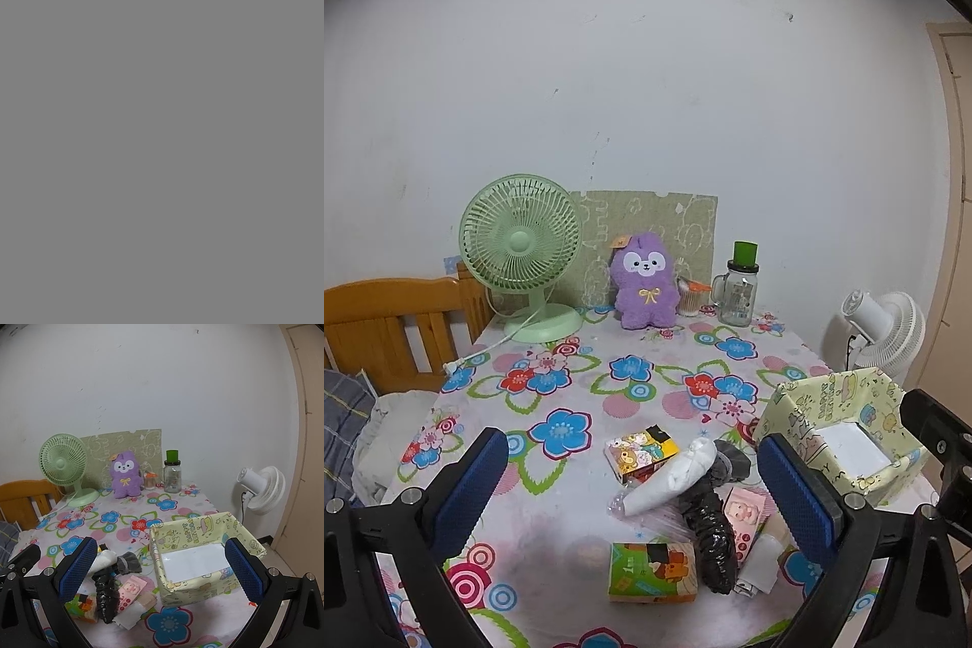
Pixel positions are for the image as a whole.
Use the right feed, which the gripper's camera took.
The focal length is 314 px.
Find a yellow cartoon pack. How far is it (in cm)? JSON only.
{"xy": [640, 450], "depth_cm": 33.1}
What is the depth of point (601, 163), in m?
0.621
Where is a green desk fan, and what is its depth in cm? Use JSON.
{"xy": [521, 252], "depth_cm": 47.7}
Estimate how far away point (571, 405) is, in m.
0.439
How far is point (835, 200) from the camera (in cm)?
68.7
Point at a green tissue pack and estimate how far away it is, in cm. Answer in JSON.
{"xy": [653, 571], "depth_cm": 20.4}
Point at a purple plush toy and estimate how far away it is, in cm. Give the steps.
Position in the image: (645, 282)
Edge pixels: (616, 286), (674, 277)
Size in the image = √((674 - 616)² + (286 - 277)²) = 59 px
Actual size ≈ 12.8 cm
Depth = focal length · actual size / size in the image = 314 · 12.8 / 59 = 68.1 cm
